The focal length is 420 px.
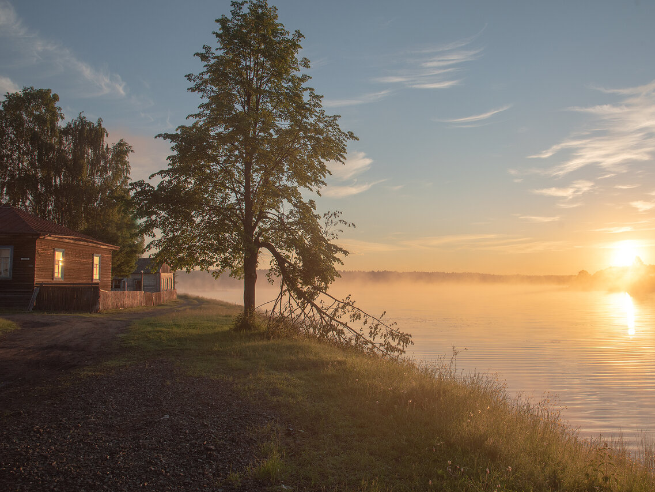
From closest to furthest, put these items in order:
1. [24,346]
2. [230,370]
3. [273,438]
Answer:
[273,438], [230,370], [24,346]

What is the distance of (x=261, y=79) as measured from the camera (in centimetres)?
1901

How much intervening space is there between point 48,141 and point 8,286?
70.2 ft

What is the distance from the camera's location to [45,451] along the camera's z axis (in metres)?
6.41

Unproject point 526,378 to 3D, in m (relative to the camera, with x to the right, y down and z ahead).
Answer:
(8.01, 5.30, 16.79)

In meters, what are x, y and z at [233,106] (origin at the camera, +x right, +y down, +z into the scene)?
(-4.15, -6.13, 18.45)

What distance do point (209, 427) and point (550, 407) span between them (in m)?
9.89

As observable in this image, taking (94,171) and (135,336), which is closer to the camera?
(135,336)

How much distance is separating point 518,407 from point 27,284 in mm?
27738

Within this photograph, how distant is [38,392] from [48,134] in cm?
4070

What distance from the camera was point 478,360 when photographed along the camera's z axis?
20.0m

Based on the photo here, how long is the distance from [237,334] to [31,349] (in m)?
6.91

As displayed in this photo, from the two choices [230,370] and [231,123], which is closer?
[230,370]

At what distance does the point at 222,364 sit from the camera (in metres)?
12.3

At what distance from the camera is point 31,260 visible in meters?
25.9

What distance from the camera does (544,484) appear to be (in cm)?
603

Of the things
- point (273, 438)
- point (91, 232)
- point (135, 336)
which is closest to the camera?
point (273, 438)

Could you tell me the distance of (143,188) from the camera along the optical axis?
1776cm

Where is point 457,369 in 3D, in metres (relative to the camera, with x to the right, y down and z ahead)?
(5.51, 5.21, 17.71)

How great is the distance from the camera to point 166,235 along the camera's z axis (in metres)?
17.9

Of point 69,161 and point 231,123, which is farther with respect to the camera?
point 69,161

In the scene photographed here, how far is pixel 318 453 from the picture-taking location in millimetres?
6833

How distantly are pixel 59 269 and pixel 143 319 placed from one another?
9655mm
